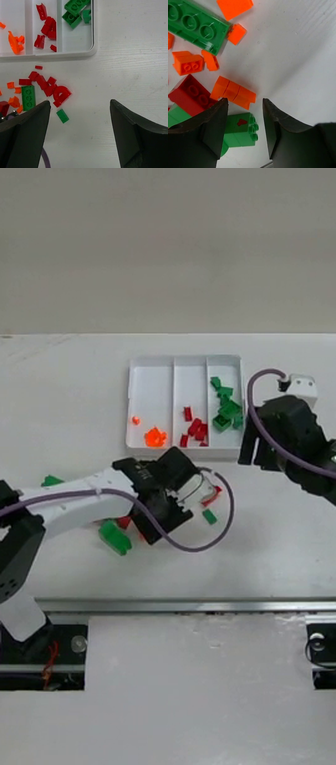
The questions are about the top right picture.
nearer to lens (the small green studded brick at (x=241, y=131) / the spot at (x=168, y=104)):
the small green studded brick at (x=241, y=131)
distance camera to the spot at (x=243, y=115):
7.4 inches
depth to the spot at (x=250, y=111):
7.3 inches
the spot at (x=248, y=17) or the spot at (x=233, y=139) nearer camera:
the spot at (x=248, y=17)
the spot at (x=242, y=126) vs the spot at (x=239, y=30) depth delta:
2.1 inches
